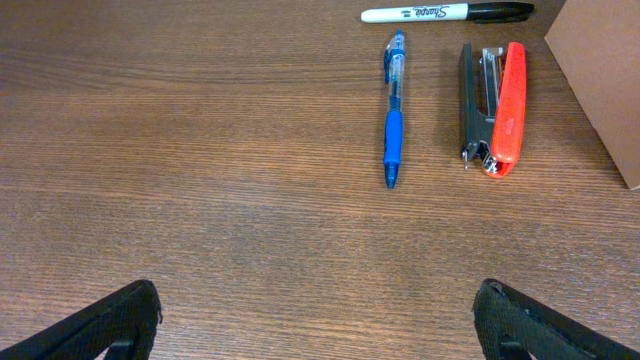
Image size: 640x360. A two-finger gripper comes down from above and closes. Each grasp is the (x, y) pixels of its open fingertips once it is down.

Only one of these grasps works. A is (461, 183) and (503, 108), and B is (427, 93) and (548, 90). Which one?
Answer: B

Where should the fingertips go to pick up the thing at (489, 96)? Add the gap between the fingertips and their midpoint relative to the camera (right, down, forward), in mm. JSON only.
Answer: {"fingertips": [[441, 103], [534, 115]], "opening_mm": 60, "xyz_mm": [113, -49, 221]}

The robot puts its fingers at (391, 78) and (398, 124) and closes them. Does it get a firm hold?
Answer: No

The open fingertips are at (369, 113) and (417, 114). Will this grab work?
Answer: Yes

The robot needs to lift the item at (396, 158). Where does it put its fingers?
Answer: [[373, 102], [415, 102]]

